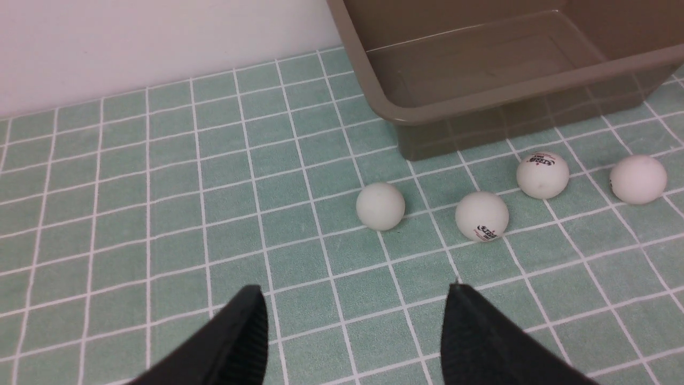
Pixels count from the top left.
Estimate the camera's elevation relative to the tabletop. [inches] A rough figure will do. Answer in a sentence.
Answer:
It's 14 inches up.
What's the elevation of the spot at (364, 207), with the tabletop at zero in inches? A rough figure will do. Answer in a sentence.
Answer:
It's 1 inch up.
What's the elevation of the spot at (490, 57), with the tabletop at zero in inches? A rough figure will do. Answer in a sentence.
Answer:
It's 0 inches up.
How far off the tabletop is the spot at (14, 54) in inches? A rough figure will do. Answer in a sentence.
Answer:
Its height is 3 inches.
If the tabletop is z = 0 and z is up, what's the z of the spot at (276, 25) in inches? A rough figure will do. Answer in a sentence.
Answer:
It's 2 inches up.
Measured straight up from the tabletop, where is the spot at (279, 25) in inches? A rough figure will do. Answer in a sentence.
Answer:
Its height is 2 inches.
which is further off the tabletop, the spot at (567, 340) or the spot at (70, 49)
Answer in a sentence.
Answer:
The spot at (70, 49) is higher.
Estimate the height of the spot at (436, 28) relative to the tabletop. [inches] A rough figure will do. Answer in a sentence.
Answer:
Its height is 1 inch.
